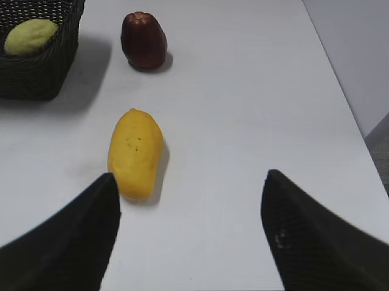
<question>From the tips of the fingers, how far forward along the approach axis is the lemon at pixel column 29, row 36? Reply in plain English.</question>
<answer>The lemon at pixel column 29, row 36 is 377 millimeters ahead.</answer>
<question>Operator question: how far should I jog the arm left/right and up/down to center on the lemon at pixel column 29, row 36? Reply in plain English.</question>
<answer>Just 236 millimeters to the left and 21 millimeters up.</answer>
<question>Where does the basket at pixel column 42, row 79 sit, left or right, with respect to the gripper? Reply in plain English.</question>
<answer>I'd say left.</answer>
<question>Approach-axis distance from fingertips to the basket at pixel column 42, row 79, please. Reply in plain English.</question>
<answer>Looks like 310 millimeters.</answer>
